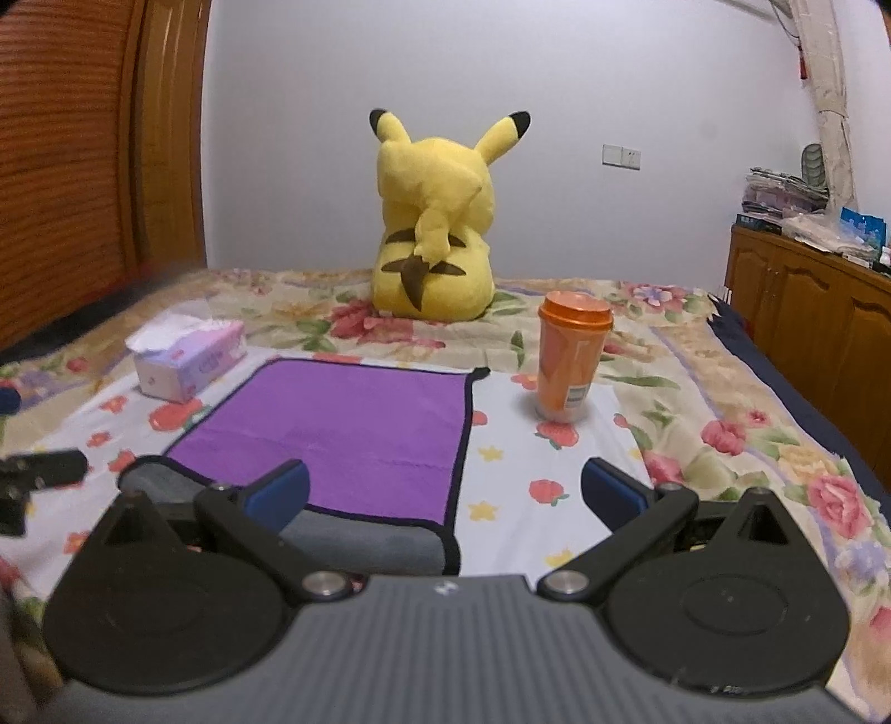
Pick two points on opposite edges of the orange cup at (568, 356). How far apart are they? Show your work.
Physical span: about 6.6 cm
Opposite edges: (540, 356), (600, 357)
Apparent span = sqrt((600 - 540)^2 + (357 - 356)^2) = 60 px
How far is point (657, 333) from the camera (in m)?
0.787
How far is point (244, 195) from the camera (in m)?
1.707
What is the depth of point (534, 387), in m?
0.527
